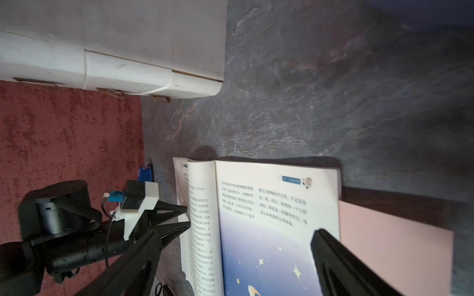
am i left of the page at pixel (279, 201)
=> Yes
Is the page at pixel (279, 201) still farther away than 5 cm along the line the tool tip is pointing?
=> Yes
